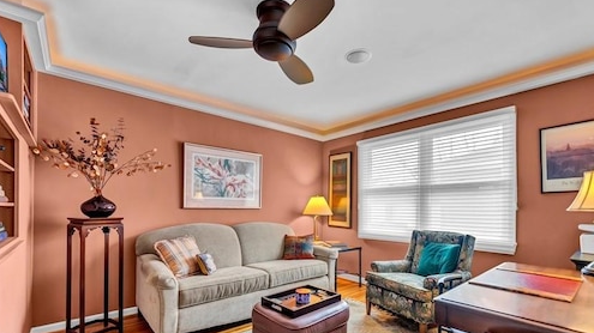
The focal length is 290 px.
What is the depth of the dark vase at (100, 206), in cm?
262.1
